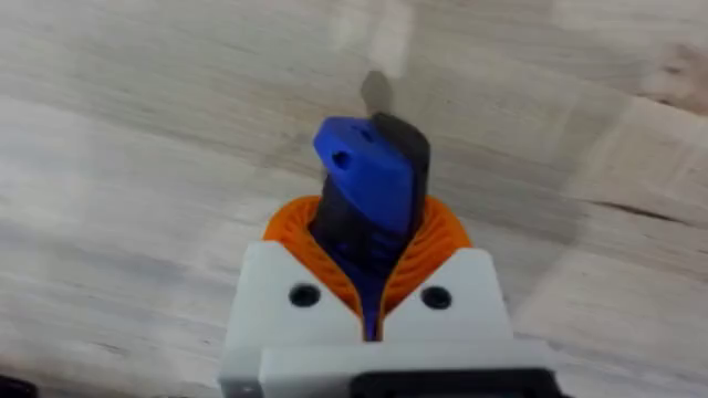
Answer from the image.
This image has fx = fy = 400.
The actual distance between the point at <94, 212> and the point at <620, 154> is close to 12.3 inches.
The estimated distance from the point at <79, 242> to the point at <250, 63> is 6.9 inches.
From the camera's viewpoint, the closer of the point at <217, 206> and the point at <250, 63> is the point at <250, 63>.
